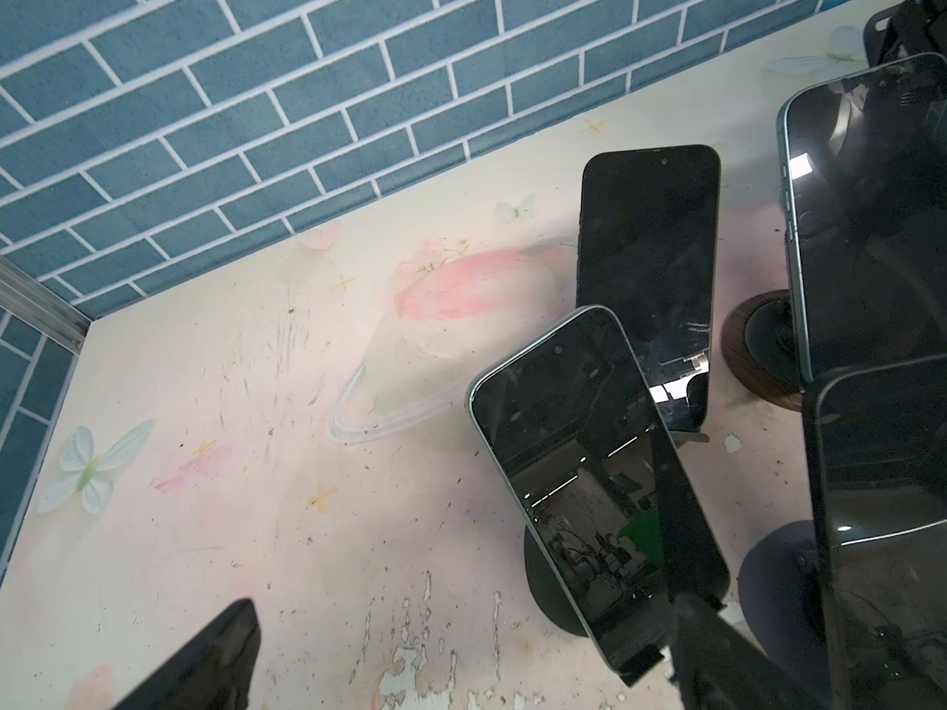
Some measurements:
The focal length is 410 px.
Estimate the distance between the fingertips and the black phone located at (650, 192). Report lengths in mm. Looks like 226 mm.
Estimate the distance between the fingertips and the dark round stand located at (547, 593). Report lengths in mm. Looks like 175 mm.
